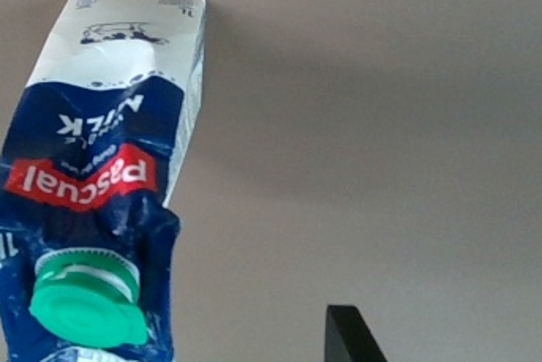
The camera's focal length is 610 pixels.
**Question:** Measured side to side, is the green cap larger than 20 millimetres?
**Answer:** Yep.

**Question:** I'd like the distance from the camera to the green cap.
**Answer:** Approx. 169 millimetres.

